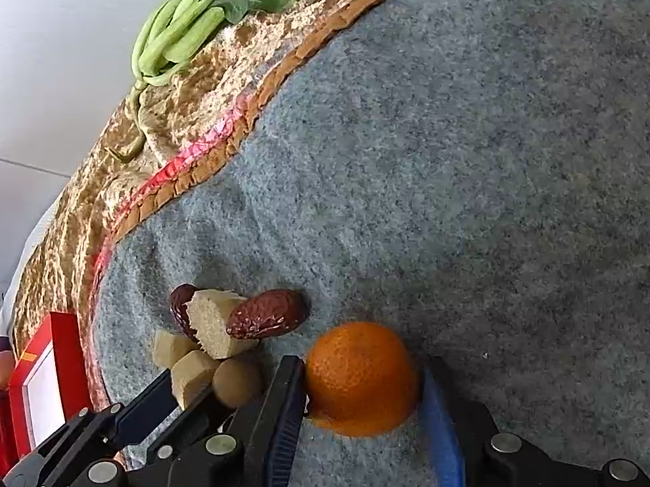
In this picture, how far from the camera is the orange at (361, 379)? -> About 10.3 cm from the camera.
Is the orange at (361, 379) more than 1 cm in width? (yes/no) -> yes
